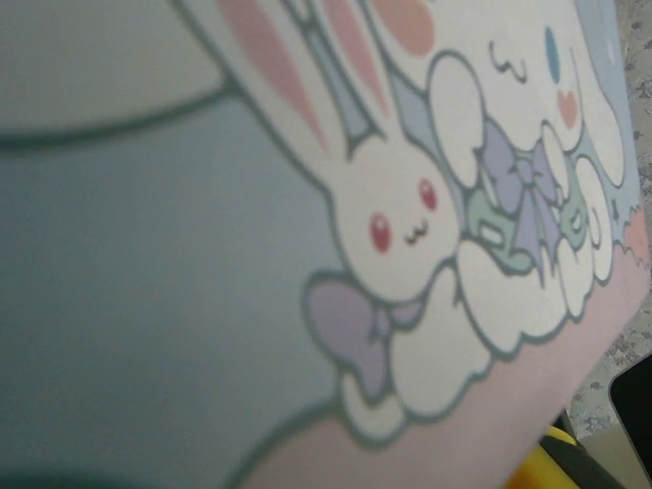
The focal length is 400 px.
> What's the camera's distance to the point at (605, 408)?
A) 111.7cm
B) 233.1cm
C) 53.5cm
C
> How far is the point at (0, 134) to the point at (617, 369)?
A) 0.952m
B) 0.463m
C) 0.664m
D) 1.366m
C
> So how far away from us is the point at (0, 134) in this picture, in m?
0.026m.
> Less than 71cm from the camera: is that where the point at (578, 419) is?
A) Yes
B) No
A
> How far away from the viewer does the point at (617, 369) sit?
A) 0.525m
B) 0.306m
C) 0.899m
A
